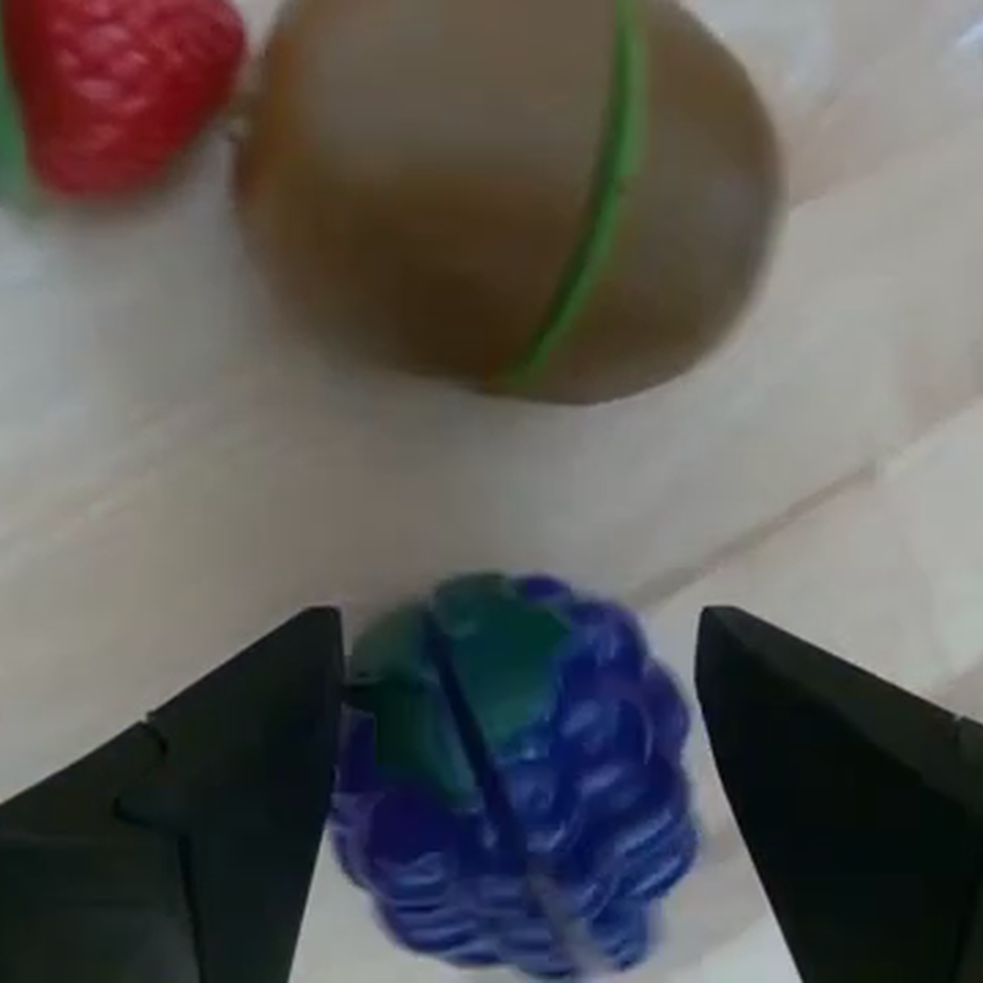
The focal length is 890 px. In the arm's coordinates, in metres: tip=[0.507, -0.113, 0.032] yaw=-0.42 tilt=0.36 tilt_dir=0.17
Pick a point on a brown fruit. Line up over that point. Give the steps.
Brown fruit: at (424, 151)
Spot straight below the gripper: (528, 653)
Error right in the image ≈ -0.016 m
Error up in the image ≈ 0.056 m
Image right, in the arm's axes = (cos(yaw), sin(yaw)) = (cos(-0.42), sin(-0.42)) = (0.913, -0.408)
Image up, in the arm's axes = (-sin(yaw), cos(yaw)) = (0.408, 0.913)
Move = error right × image right + error up × image up = -0.016 × (0.913, -0.408) + 0.056 × (0.408, 0.913) = (0.008, 0.058) m
Target = tip + move = (0.507, -0.113) + (0.008, 0.058) = (0.515, -0.055) m
Length of the move = √(0.008² + 0.058²) = 0.059 m
Lined up before moving (within 0.02 m)? 0.059 ≥ 0.02, so no
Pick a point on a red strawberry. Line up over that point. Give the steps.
Red strawberry: at (121, 64)
Spot straight below the gripper: (528, 653)
Error right in the image ≈ -0.044 m
Error up in the image ≈ 0.067 m
Image right, in the arm's axes = (cos(yaw), sin(yaw)) = (cos(-0.42), sin(-0.42)) = (0.913, -0.408)
Image up, in the arm's axes = (-sin(yaw), cos(yaw)) = (0.408, 0.913)
Move = error right × image right + error up × image up = -0.044 × (0.913, -0.408) + 0.067 × (0.408, 0.913) = (-0.013, 0.079) m
Target = tip + move = (0.507, -0.113) + (-0.013, 0.079) = (0.494, -0.034) m
Length of the move = √((-0.013)² + 0.079²) = 0.080 m
Lined up before moving (within 0.02 m)? 0.080 ≥ 0.02, so no
